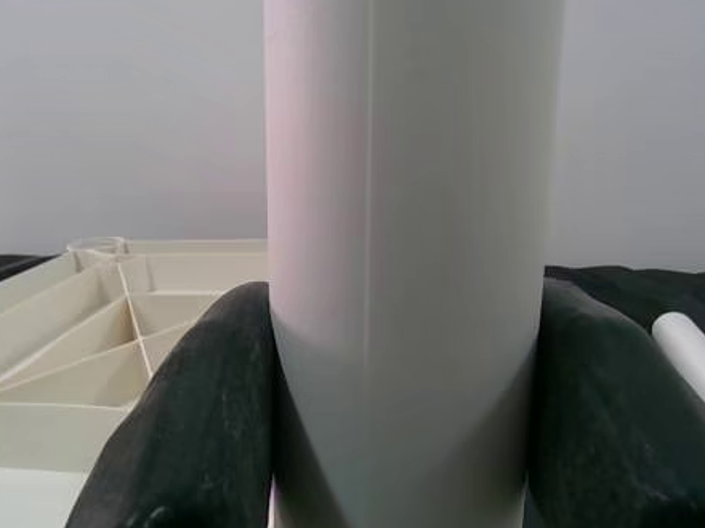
| the point at x=468, y=482 depth value | 8 cm. |
| depth of the point at x=120, y=354 | 34 cm. |
| estimated 3D distance, the point at x=644, y=399 to the point at x=306, y=524 | 4 cm. |
| point-to-point distance the point at x=534, y=440–the point at x=120, y=354 | 30 cm. |
| range to the point at x=425, y=498 | 8 cm. |
| real distance the point at x=468, y=482 to the point at x=595, y=436 | 2 cm. |
